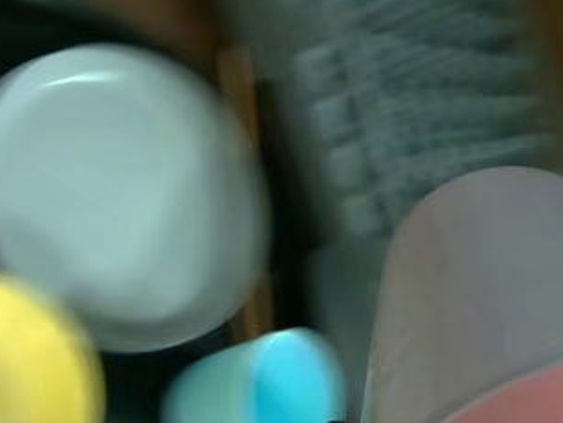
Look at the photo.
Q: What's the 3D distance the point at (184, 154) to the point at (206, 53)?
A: about 9.9 cm
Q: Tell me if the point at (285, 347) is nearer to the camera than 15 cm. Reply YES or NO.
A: NO
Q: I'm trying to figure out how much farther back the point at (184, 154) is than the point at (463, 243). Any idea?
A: about 32.1 cm
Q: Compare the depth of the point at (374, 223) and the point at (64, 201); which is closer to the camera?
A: the point at (64, 201)
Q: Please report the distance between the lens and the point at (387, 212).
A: about 46.6 cm
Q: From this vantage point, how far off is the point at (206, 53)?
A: about 48.2 cm
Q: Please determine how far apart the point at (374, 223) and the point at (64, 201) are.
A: about 22.4 cm
